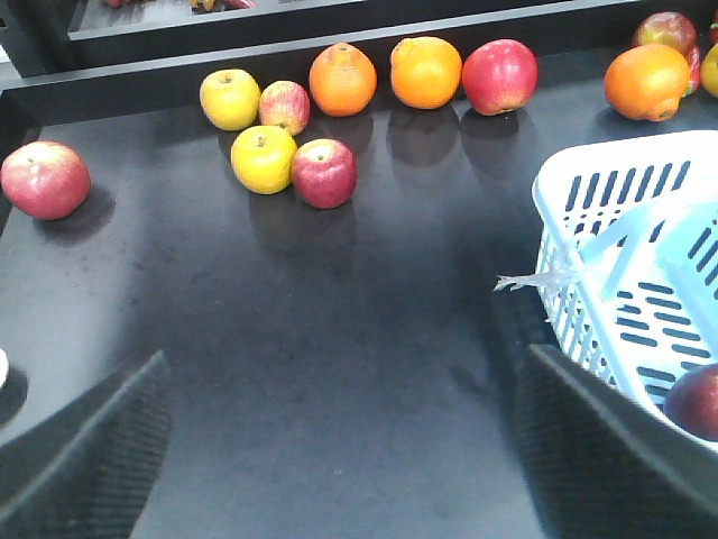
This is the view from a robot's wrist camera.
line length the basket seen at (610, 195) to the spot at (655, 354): 6 inches
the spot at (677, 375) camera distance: 19 inches
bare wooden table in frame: N
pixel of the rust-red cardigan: not in the image
